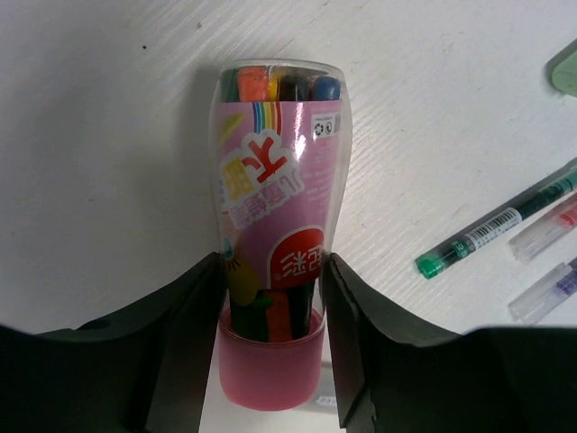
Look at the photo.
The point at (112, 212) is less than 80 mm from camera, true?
nope
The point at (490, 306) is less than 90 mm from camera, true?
nope
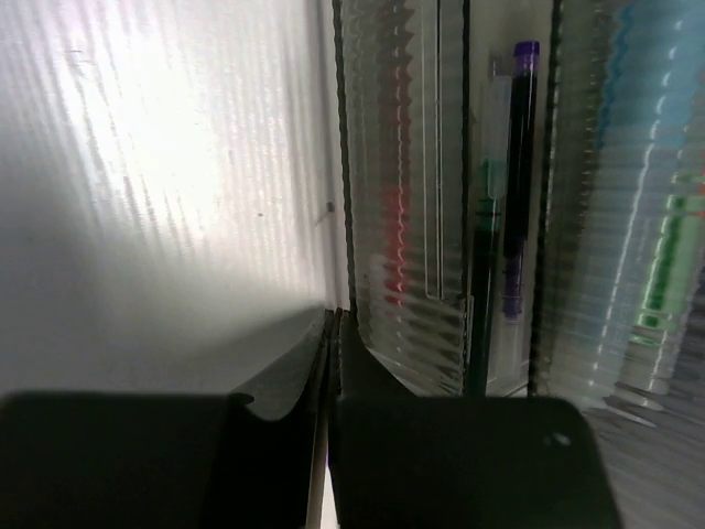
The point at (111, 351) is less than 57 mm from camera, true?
nope
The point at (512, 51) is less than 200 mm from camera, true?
yep
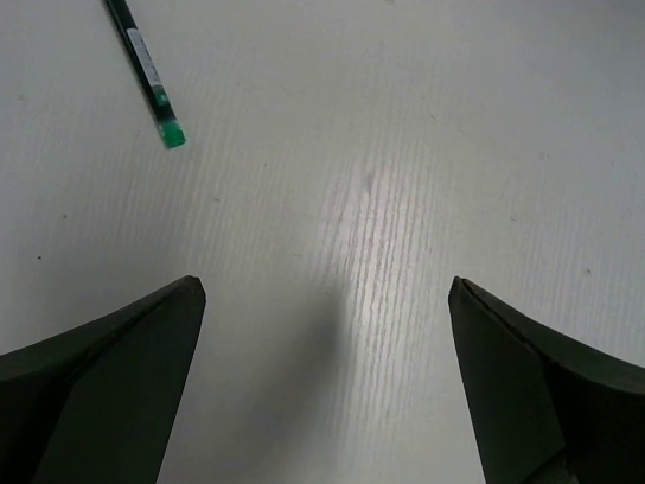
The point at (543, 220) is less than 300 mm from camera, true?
yep
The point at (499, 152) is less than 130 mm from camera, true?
nope
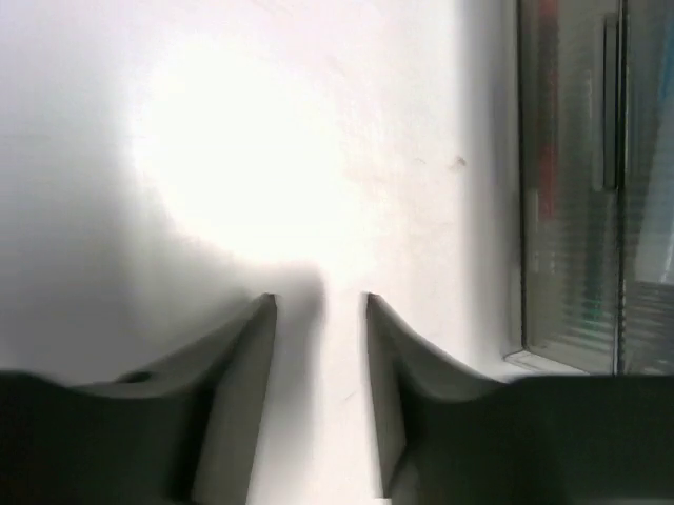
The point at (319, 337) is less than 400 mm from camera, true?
yep
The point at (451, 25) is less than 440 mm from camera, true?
yep
